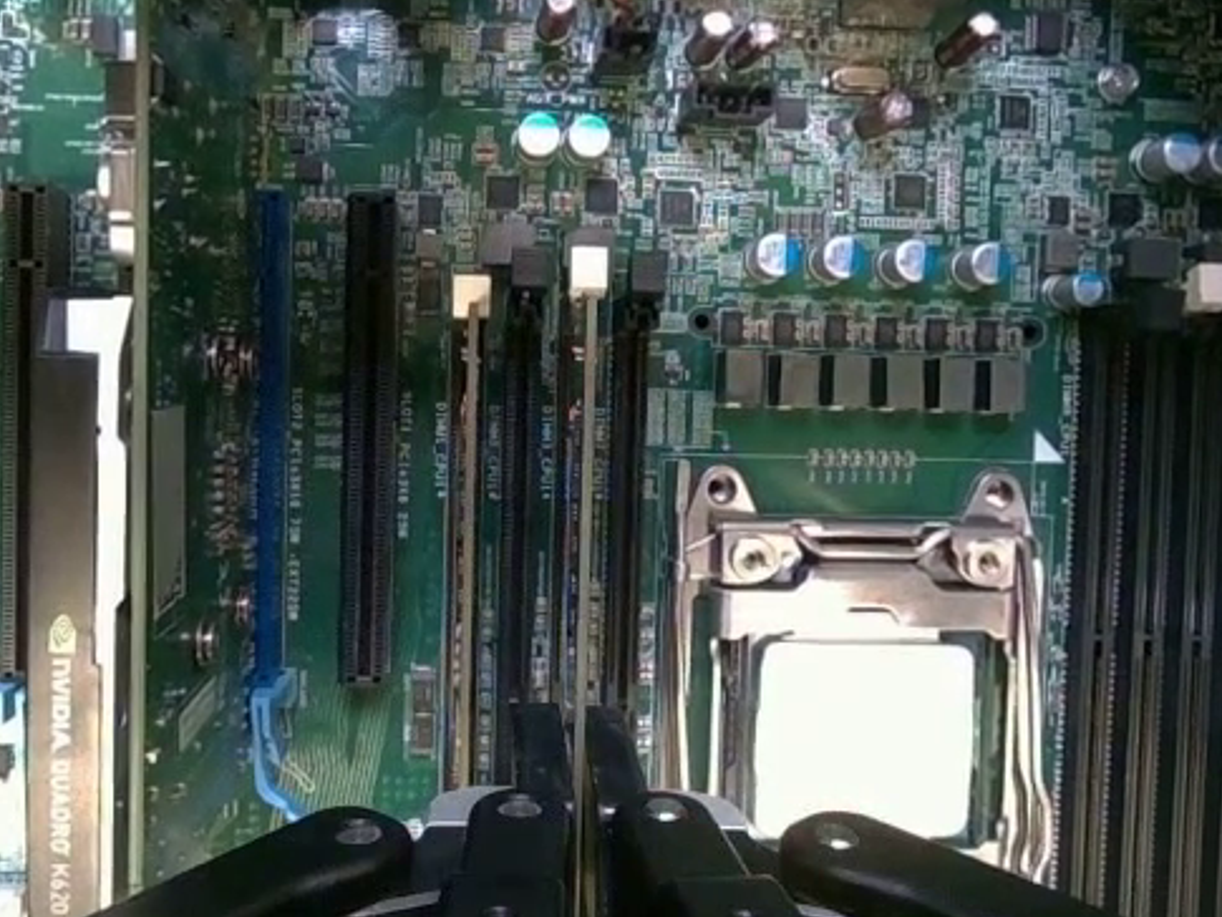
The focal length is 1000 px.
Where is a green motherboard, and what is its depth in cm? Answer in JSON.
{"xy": [875, 94], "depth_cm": 19.2}
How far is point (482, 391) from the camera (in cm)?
18.7
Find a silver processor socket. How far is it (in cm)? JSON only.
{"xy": [860, 686], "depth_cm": 18.8}
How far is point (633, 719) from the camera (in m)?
0.191
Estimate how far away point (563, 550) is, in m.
0.188
